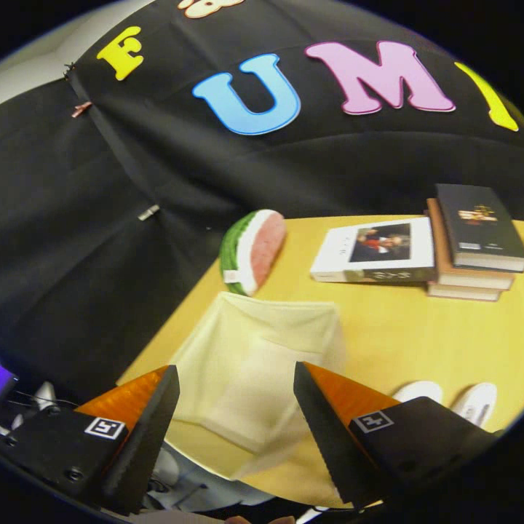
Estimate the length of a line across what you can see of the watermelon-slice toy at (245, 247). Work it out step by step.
Physical size ≈ 14.9 cm
Edge pixels: (223, 238), (274, 260)
Size in the image = √((274 − 223)² + (260 − 238)²) = 56 px
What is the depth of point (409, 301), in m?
0.36
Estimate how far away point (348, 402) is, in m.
0.09
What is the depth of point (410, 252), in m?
0.37
